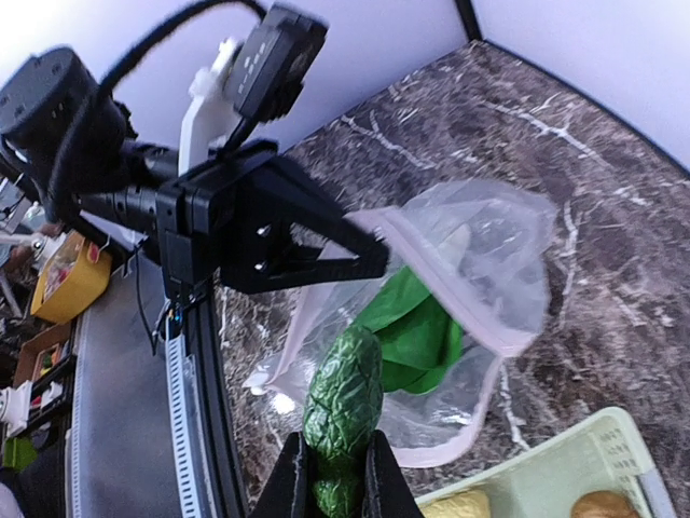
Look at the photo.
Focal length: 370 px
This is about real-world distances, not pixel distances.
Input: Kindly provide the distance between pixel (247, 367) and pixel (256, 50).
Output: roughly 0.453 m
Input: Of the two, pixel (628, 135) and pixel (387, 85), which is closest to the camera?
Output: pixel (628, 135)
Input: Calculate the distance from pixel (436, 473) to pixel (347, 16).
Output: roughly 0.771 m
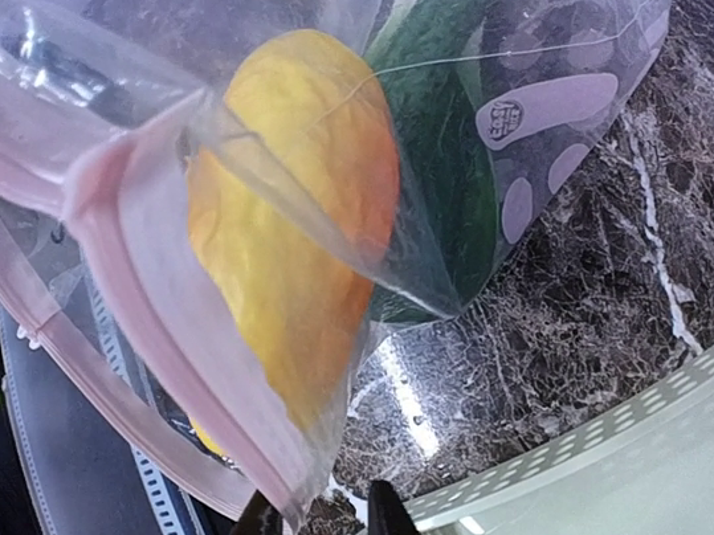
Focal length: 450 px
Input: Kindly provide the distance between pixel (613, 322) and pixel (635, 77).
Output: roughly 0.128 m
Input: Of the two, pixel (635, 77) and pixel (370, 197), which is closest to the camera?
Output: pixel (370, 197)
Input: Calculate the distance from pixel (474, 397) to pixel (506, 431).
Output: roughly 0.026 m
